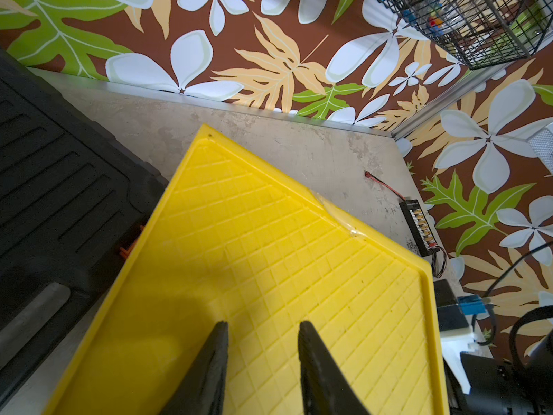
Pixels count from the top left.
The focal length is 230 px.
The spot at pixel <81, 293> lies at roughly 20cm from the camera.
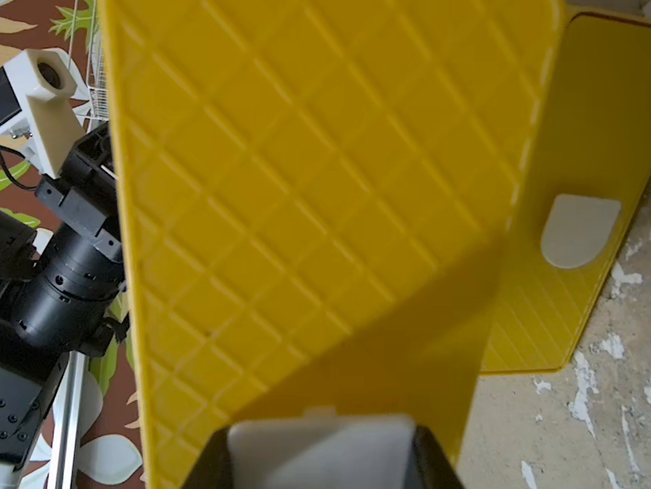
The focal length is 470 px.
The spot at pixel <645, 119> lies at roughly 22cm from the camera.
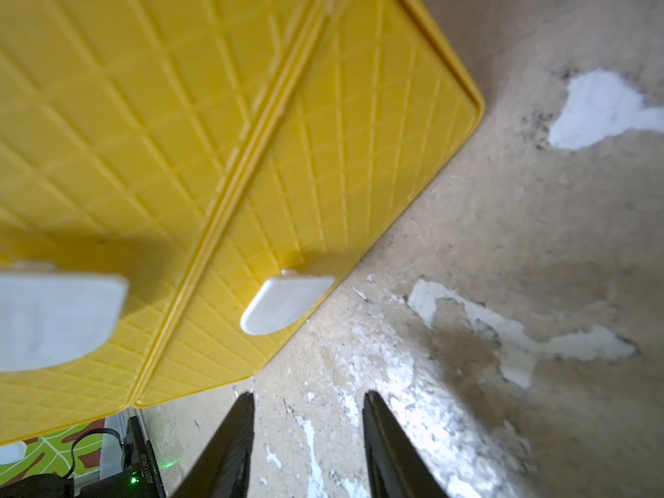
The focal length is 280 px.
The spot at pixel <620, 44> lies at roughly 8cm from the camera.
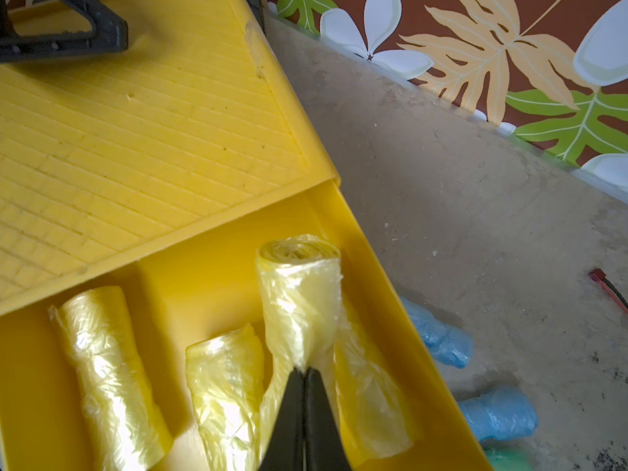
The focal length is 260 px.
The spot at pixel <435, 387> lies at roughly 13cm from the camera.
